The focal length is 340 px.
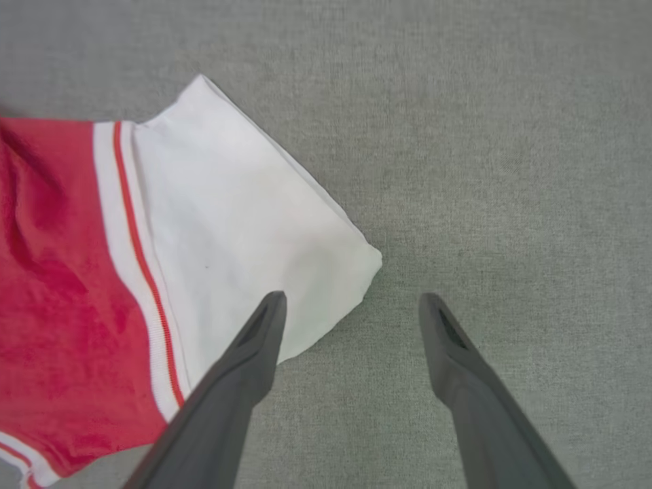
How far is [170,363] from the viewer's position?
0.160 m

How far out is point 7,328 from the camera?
0.160 metres

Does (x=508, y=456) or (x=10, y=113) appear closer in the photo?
(x=508, y=456)

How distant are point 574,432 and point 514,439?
152 millimetres

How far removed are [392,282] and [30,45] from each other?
0.231 m

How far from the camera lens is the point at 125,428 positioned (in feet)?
0.544

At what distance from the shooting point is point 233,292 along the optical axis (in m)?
0.166

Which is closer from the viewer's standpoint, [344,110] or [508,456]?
[508,456]

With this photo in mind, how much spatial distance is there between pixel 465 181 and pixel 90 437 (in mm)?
227

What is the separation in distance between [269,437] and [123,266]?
0.352 ft

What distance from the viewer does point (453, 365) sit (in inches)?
3.10

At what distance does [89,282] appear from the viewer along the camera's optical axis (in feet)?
0.529

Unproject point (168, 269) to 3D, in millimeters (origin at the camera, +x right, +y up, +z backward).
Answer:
(-73, -12, -161)

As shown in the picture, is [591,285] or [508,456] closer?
[508,456]

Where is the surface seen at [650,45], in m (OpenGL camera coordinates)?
(0.209, 0.129, -0.195)

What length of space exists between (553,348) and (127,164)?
0.230 meters

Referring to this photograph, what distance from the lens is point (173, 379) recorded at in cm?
15.9

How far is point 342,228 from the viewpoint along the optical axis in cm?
16.7

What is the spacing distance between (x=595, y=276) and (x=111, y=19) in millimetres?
296

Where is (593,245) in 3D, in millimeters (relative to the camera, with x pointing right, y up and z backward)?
(145, -1, -172)

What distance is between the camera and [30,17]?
0.185 meters

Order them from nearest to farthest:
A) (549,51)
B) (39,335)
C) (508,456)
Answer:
1. (508,456)
2. (39,335)
3. (549,51)

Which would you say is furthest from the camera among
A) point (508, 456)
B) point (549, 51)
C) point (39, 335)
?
point (549, 51)
